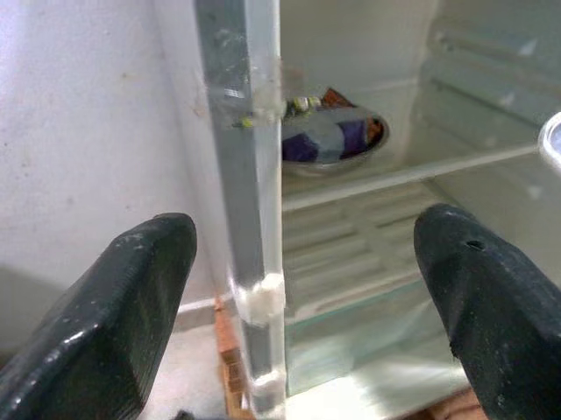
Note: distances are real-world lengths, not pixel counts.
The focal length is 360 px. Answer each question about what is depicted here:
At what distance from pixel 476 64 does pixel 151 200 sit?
580 mm

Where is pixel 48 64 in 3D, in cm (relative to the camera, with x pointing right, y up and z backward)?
(-32.3, 20.2, -49.4)

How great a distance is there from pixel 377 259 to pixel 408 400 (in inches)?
10.16

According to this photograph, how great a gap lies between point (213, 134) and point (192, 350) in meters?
0.825

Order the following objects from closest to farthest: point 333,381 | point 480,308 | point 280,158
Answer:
point 480,308, point 280,158, point 333,381

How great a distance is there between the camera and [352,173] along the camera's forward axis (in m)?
0.349

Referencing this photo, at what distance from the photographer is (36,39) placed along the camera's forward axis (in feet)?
1.552

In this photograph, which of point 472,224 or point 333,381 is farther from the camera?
point 333,381

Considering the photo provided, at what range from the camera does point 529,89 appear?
44.0cm

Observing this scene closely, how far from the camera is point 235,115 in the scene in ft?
0.507

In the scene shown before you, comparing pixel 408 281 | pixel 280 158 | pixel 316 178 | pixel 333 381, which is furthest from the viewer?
pixel 333 381

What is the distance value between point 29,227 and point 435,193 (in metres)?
0.699

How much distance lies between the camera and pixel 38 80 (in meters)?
0.502

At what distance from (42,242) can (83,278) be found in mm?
721

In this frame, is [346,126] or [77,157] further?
[77,157]

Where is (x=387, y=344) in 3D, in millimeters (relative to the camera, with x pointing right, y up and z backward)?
(169, -218, -579)

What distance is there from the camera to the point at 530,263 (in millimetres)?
67

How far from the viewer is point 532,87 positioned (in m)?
0.437

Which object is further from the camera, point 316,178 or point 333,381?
point 333,381

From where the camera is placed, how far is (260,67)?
147mm

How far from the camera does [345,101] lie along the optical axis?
42.7cm

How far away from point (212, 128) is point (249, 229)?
65 mm

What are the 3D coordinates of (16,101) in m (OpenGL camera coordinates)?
(-0.378, 0.154, -0.510)
